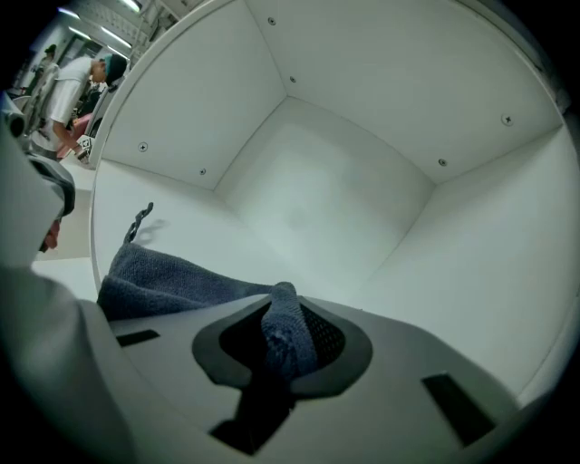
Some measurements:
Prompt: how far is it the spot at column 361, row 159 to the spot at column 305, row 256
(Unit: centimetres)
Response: That's roughly 21.0 centimetres.

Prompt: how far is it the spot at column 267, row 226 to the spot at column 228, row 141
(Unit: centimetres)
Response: That's roughly 20.0 centimetres.

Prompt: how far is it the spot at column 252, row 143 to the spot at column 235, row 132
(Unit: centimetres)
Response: That's roughly 4.8 centimetres.

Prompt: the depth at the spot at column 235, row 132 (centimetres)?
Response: Somewhere near 24.3 centimetres.

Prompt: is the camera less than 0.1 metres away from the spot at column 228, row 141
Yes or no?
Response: No.

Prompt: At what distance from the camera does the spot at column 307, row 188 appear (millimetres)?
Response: Close to 250 millimetres.

